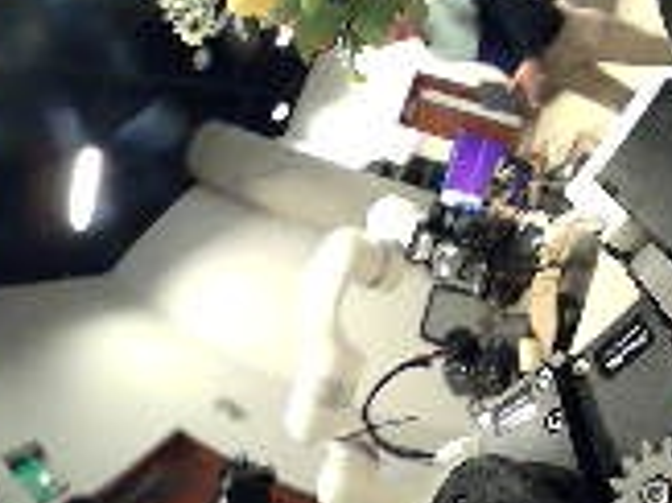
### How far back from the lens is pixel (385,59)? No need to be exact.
Looks like 392 centimetres.

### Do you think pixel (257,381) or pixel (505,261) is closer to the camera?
It looks like pixel (505,261) is nearer.

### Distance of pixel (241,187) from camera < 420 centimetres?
Yes

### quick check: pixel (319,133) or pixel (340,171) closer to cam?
That's pixel (340,171).

